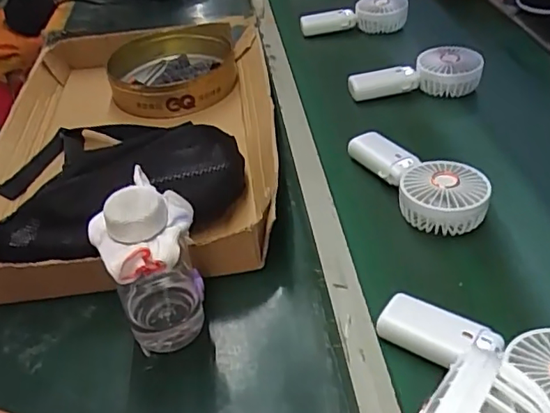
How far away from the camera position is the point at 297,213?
0.576 meters

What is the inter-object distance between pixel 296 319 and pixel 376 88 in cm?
41.0

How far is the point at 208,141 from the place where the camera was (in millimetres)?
595

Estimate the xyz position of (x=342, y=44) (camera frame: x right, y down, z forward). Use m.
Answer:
(0.115, -0.275, 0.925)

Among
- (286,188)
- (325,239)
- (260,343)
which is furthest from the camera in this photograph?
(286,188)

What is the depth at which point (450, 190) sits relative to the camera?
1.821ft

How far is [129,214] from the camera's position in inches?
14.58

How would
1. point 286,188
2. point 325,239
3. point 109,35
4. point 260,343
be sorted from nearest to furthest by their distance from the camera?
point 260,343, point 325,239, point 286,188, point 109,35

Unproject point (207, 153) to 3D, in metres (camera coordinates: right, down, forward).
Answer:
(-0.073, -0.057, 0.575)

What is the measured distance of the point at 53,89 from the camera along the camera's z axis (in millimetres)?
785

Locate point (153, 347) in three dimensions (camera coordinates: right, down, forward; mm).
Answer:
(-102, 119, 449)

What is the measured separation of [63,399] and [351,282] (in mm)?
270

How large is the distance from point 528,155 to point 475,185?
18.5 centimetres

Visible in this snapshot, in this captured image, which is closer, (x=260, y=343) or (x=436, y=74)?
(x=260, y=343)

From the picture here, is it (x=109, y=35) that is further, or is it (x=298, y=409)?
(x=109, y=35)

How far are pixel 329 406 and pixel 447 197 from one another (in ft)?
0.837

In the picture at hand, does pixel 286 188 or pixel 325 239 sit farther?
pixel 286 188

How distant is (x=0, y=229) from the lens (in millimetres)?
517

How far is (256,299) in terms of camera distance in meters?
0.502

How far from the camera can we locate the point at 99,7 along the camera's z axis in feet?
3.259

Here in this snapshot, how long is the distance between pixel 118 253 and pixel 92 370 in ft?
0.434

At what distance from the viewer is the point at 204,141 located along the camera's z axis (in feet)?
1.940

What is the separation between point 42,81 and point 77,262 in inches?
16.77
